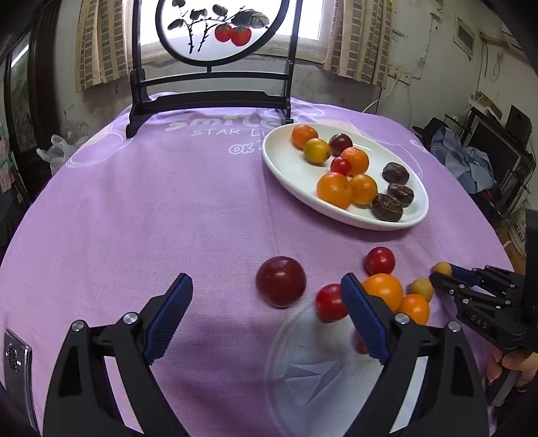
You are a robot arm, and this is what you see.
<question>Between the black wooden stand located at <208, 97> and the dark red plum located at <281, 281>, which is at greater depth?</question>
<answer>the black wooden stand</answer>
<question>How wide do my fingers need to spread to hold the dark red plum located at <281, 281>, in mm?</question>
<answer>37 mm</answer>
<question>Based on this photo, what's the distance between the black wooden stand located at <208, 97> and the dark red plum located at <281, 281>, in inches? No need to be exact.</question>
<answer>17 in</answer>
